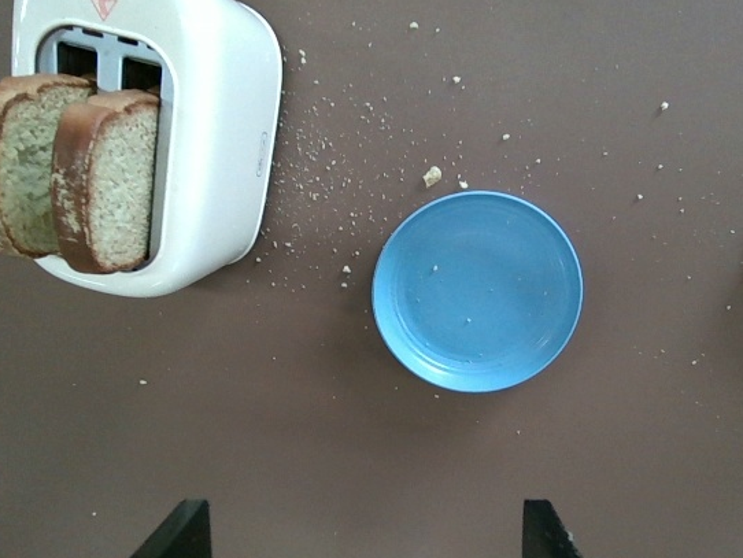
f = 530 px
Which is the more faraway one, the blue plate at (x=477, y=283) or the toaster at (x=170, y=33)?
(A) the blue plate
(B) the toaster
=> (A)
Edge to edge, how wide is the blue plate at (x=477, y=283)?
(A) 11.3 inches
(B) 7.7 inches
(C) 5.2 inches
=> (B)
